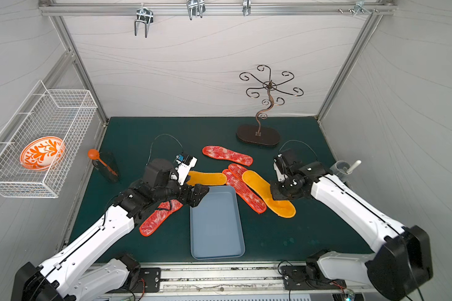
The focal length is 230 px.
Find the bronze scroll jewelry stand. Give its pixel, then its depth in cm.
(253, 133), 115.4 cm
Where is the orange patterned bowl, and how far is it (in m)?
(41, 153), 0.675 m
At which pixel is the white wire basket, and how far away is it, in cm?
(33, 157), 65.8 cm
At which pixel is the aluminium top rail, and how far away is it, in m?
(45, 9), 0.790 m
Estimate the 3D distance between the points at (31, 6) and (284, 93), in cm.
94.0
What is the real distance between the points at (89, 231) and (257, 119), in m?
0.83
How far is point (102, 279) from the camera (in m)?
0.56
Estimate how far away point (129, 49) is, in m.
0.97
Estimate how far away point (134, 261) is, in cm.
68.3
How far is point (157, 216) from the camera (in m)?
0.89
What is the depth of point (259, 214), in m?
0.90
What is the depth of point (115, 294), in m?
0.73
